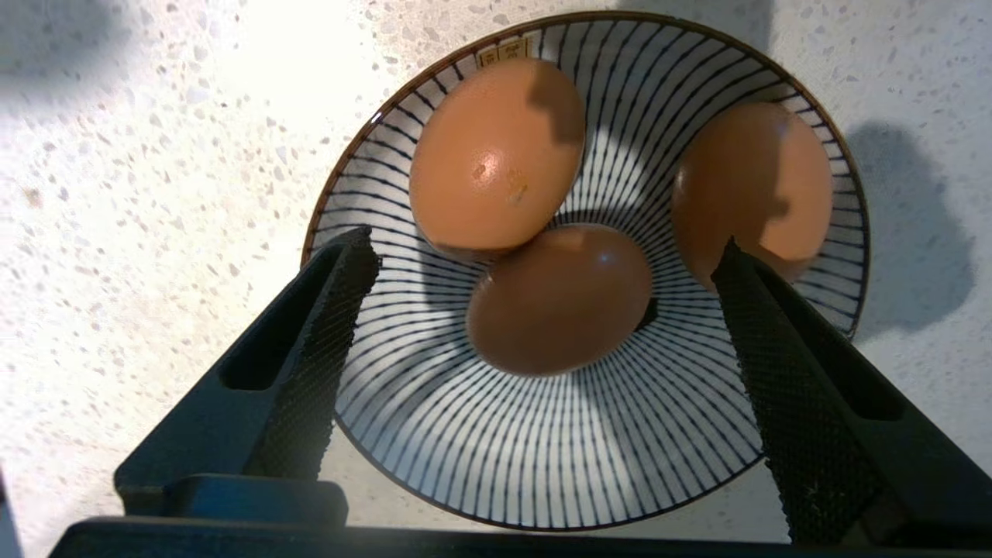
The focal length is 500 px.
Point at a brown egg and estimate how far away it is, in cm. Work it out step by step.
Location: (563, 295)
Opposite edges: (479, 353), (640, 251)
Span in the image = √((640 − 479)² + (353 − 251)²) = 191 px
Physical span ≈ 5.6 cm
Depth = focal length × physical span / span in the image = 500 × 5.6 / 191 = 14.7 cm
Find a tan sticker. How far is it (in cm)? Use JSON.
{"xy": [514, 49], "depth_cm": 13.4}
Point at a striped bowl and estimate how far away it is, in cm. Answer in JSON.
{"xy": [587, 448], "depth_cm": 21.0}
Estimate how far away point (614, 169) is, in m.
0.17
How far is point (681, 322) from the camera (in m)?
0.19
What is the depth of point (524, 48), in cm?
13.6
